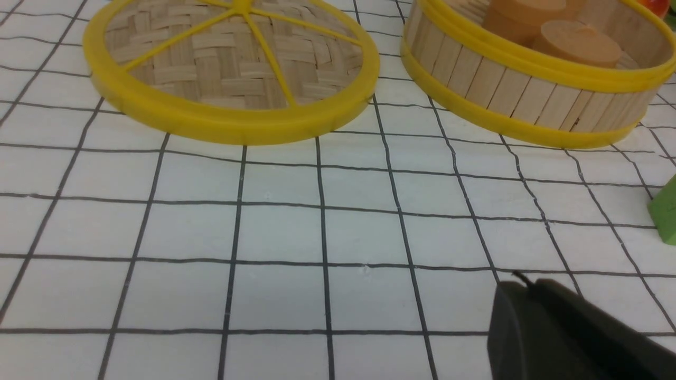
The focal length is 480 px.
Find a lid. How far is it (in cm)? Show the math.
Position in the image: (232, 68)
Edges: (91, 72), (378, 72)
Size in pixels = 378 − 91 = 287 px
Physical size ≈ 19.6 cm
Distance = focal length × physical size / size in pixels = 480 × 19.6 / 287 = 32.8 cm
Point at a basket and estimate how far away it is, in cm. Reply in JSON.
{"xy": [533, 90], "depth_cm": 33.8}
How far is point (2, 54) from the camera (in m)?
0.330
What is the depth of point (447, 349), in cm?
22.8
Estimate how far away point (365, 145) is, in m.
0.326
